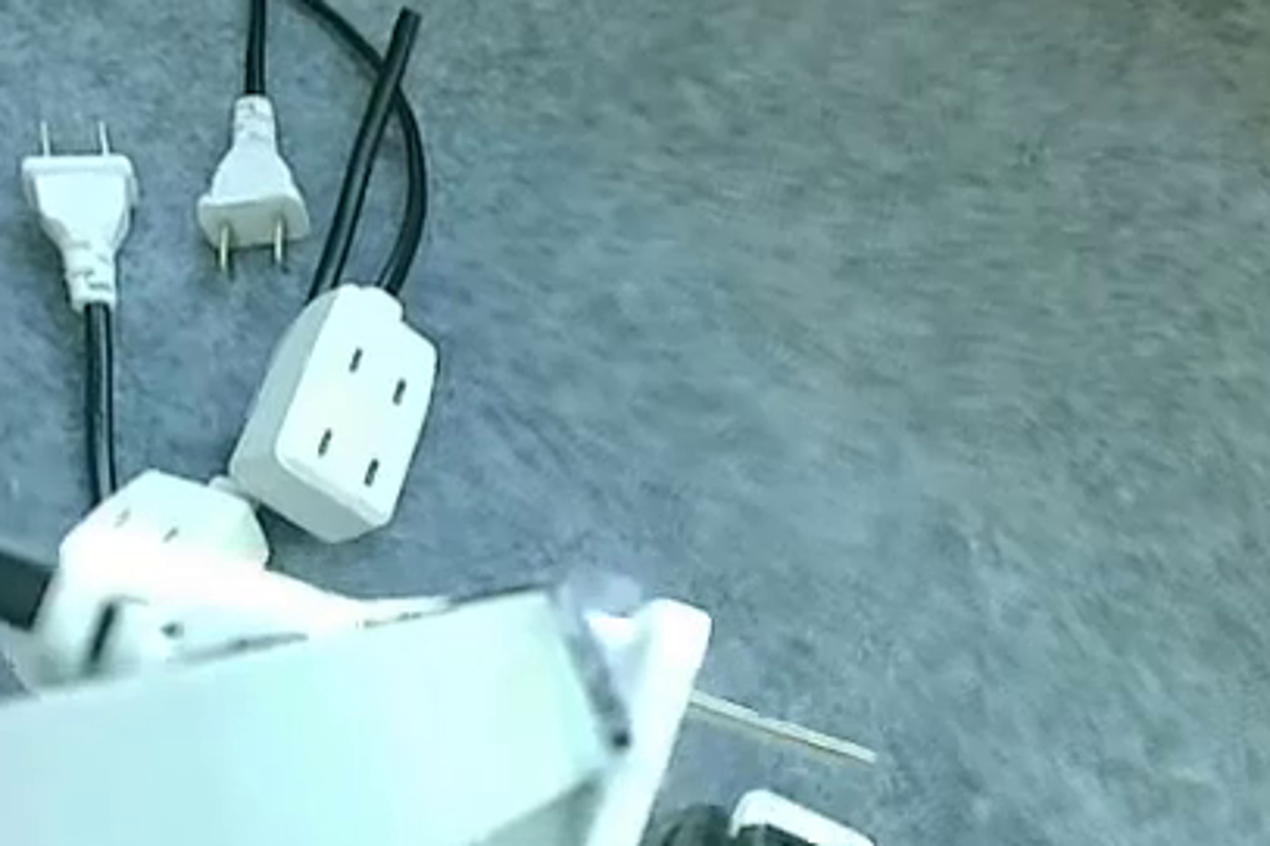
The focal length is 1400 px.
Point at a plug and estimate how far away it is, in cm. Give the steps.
Pixel: (326, 444)
Edges: (296, 522), (389, 297)
Apparent size = √((389 - 296)² + (522 - 297)²) = 243 px
Physical size ≈ 5.4 cm
Depth = focal length · physical size / apparent size = 1400 · 5.4 / 243 = 31.1 cm
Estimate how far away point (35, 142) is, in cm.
34.8
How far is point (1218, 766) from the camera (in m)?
0.312
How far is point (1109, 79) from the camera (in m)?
0.393
